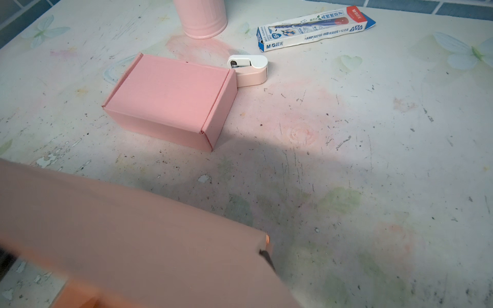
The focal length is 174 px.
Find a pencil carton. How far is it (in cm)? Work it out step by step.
Pixel: (314, 27)
Opposite edges: (257, 40), (366, 16)
Apparent size = sqrt((366 - 257)**2 + (40 - 16)**2) = 112 px
True size ~ 19.3 cm
Depth = focal length * true size / apparent size = 174 * 19.3 / 112 = 30.0 cm
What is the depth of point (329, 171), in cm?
21.8
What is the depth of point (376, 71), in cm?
27.7
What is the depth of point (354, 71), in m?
0.280
